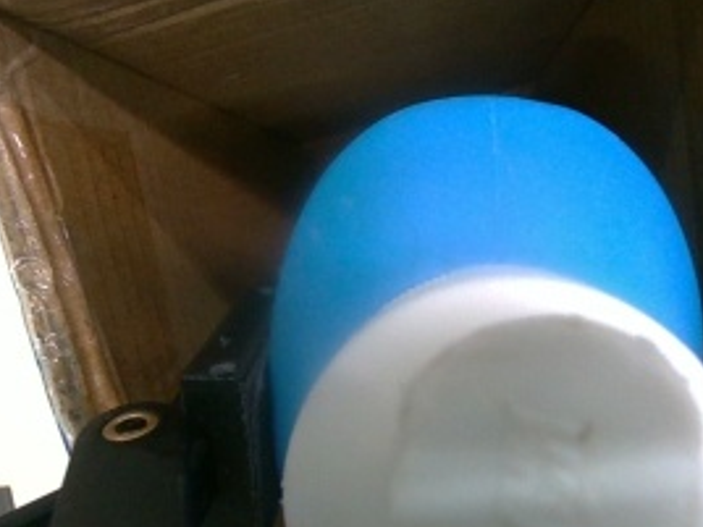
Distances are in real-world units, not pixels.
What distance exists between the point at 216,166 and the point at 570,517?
0.11 metres

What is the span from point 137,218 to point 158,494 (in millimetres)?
51

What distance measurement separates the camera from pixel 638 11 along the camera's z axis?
0.10 m

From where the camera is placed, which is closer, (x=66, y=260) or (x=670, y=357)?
(x=670, y=357)

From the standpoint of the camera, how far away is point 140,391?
0.259 ft

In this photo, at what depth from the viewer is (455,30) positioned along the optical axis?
10.0 centimetres

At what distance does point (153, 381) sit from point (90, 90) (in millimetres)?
46

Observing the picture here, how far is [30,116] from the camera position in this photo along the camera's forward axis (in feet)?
0.26

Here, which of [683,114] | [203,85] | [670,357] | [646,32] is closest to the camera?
[670,357]

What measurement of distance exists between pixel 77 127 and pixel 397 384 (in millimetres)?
63

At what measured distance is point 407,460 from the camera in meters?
0.06

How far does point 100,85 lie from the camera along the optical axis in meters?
0.09

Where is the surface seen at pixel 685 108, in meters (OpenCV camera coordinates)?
(0.049, -0.023, 0.080)

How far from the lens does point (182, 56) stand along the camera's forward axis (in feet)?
0.33

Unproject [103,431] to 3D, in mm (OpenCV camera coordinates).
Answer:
(-29, 20, 69)

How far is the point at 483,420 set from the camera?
54 millimetres

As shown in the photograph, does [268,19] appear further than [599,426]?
Yes
